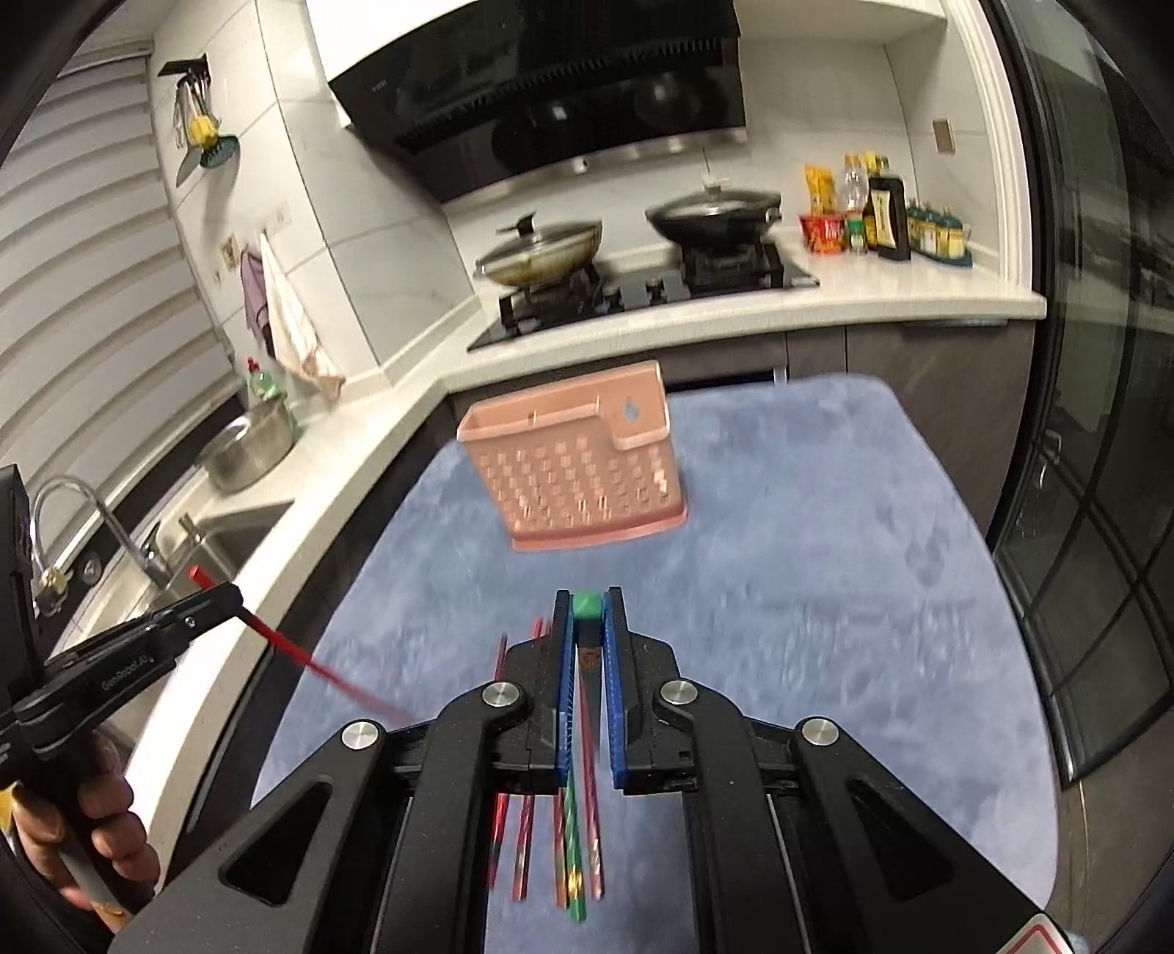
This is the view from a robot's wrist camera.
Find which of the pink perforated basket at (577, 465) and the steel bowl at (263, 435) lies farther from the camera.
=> the steel bowl
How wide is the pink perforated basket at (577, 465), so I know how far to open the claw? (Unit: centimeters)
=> 17.9 cm
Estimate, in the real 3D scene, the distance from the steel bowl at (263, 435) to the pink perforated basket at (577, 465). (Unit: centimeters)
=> 74.7 cm
